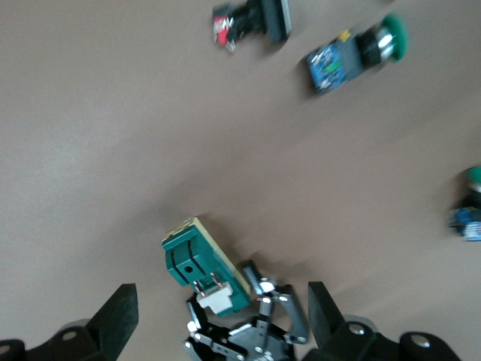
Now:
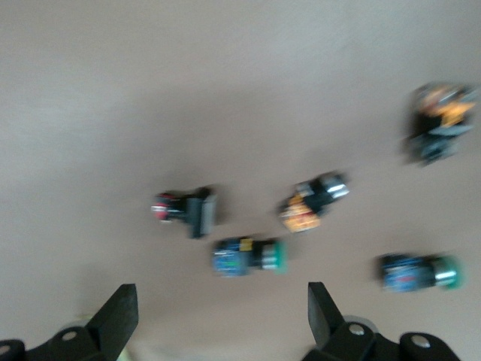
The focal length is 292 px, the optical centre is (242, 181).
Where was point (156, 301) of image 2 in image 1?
[249, 177]
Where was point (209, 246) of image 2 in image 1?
[293, 70]
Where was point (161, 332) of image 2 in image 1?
[266, 219]
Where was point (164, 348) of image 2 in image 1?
[274, 240]
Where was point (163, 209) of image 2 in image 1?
[227, 22]
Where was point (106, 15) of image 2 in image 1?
out of view
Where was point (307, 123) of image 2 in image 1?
out of view
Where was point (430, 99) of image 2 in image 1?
out of view
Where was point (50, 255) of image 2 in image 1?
[110, 158]
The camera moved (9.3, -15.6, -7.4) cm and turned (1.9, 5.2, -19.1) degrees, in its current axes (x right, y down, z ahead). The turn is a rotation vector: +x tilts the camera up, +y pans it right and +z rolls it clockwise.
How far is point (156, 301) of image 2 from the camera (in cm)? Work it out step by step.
In image 1: (249, 177)
Lens distortion: small
Without the rotation = (249, 177) rotated by (-1.9, -5.2, 19.1) degrees = (222, 185)
Parallax in y = 185 - 301 = -116 px
Pixels from centre = 185 - 181 = 4 px
Depth = (focal length * move down - pixels from centre * move ahead) / parallax = (292 * (-15.6) - 4 * (-7.4)) / (-116) = (-4555.2 - (-29.6)) / (-116) = -4525.6 / (-116) = 39.0 cm
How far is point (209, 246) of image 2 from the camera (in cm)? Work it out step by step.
In image 1: (293, 70)
Lens distortion: small
Without the rotation = (293, 70) rotated by (-1.9, -5.2, 19.1) degrees = (297, 100)
Parallax in y = 100 - 246 = -146 px
Pixels from centre = 100 - 181 = -81 px
Depth = (focal length * move down - pixels from centre * move ahead) / parallax = (292 * (-15.6) - (-81) * (-7.4)) / (-146) = (-4555.2 - 599.4) / (-146) = -5154.6 / (-146) = 35.3 cm
